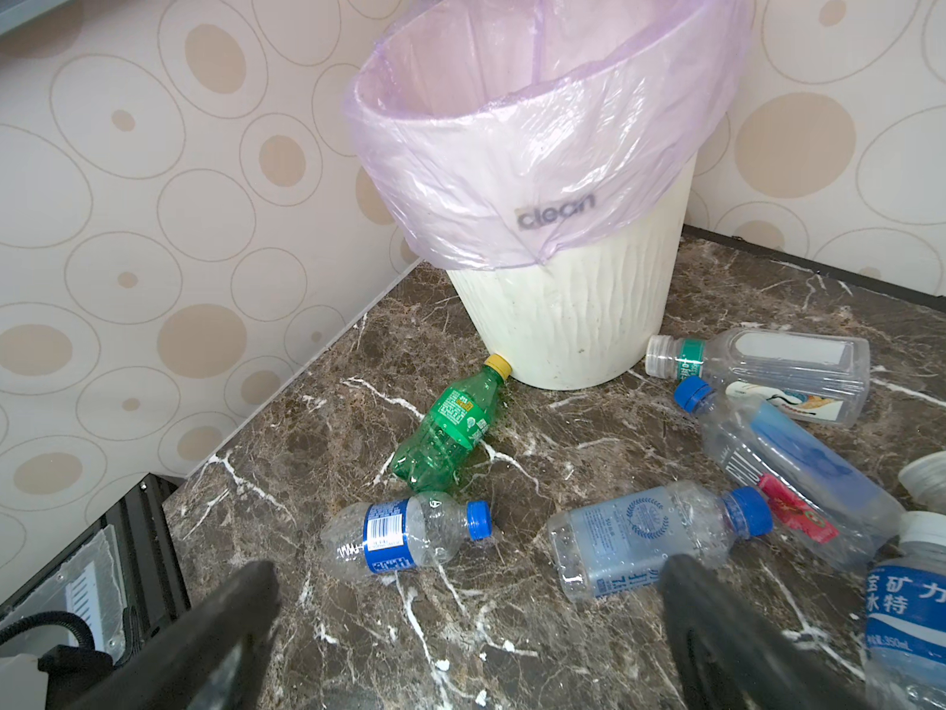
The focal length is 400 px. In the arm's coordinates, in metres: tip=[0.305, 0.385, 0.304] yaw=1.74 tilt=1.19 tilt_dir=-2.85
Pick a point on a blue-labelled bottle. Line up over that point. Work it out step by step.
Blue-labelled bottle: pixel (838, 511)
Spot straight below the gripper: (577, 665)
Gap right in the image: about 0.191 m
Gap up in the image: about 0.069 m
Image right, in the arm's axes = (cos(yaw), sin(yaw)) = (cos(1.74), sin(1.74)) = (-0.168, 0.986)
Image up, in the arm's axes = (-sin(yaw), cos(yaw)) = (-0.986, -0.168)
Move = gap right * image right + gap up * image up = 0.191 * (-0.168, 0.986) + 0.069 * (-0.986, -0.168) = (-0.100, 0.177) m
Target = tip + move = (0.305, 0.385) + (-0.100, 0.177) = (0.205, 0.562) m
Distance to move = sqrt((-0.100)^2 + 0.177^2) = 0.203 m
Lined up already (within 0.02 m)? 0.203 >= 0.02, so no
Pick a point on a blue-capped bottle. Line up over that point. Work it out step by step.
Blue-capped bottle: pixel (381, 538)
Spot straight below the gripper: (577, 665)
Gap right in the image: about -0.149 m
Gap up in the image: about 0.085 m
Image right, in the arm's axes = (cos(yaw), sin(yaw)) = (cos(1.74), sin(1.74)) = (-0.168, 0.986)
Image up, in the arm's axes = (-sin(yaw), cos(yaw)) = (-0.986, -0.168)
Move = gap right * image right + gap up * image up = -0.149 * (-0.168, 0.986) + 0.085 * (-0.986, -0.168) = (-0.059, -0.161) m
Target = tip + move = (0.305, 0.385) + (-0.059, -0.161) = (0.246, 0.224) m
Distance to move = sqrt((-0.059)^2 + (-0.161)^2) = 0.171 m
Lined up already (within 0.02 m)? 0.171 >= 0.02, so no
